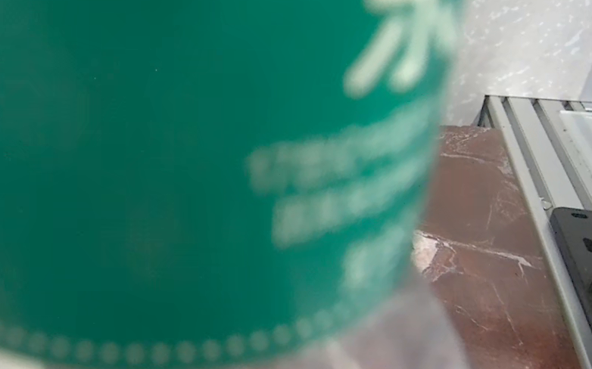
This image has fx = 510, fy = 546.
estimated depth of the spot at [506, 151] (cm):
56.7
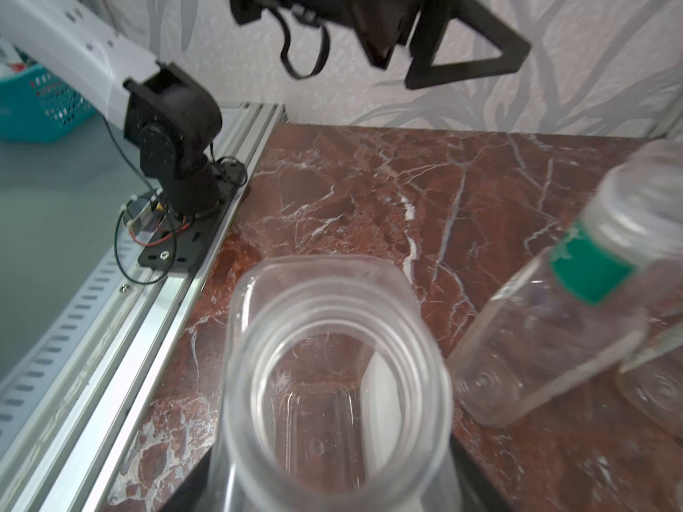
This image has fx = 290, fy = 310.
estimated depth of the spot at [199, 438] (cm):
22.6
